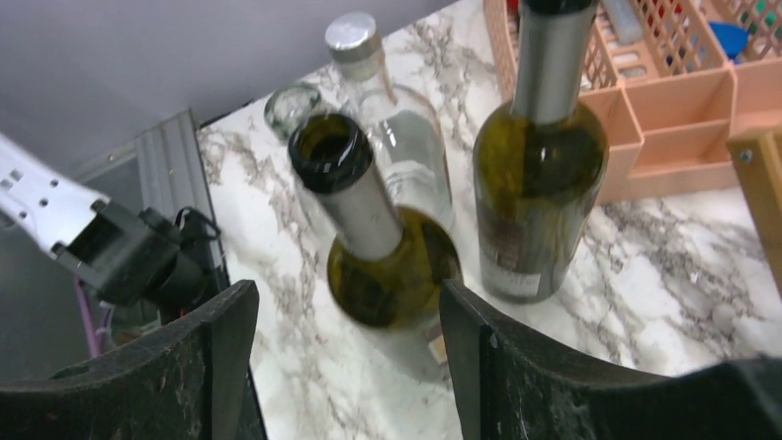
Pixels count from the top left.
Q1. Tallying items from right to left across the image, does the silver cap located at (352, 38) get tallied before the bottle located at (542, 139)?
[a] no
[b] yes
A1. a

Q2. In a horizontally flipped, selfie-style version of this photo, is the bottle located at (542, 139) on the left or right?
[a] right
[b] left
A2. b

